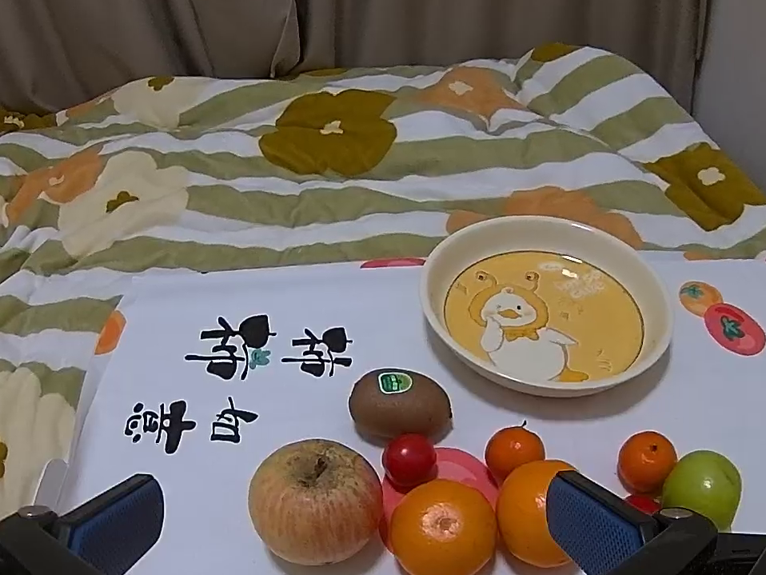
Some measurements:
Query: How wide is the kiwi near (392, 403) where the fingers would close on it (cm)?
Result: 4.2 centimetres
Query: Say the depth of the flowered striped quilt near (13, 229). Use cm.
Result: 96.5 centimetres
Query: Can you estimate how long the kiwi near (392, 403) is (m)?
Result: 0.064 metres
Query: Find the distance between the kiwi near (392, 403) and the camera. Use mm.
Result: 370 millimetres
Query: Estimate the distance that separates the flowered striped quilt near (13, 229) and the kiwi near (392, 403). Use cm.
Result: 91.8 centimetres
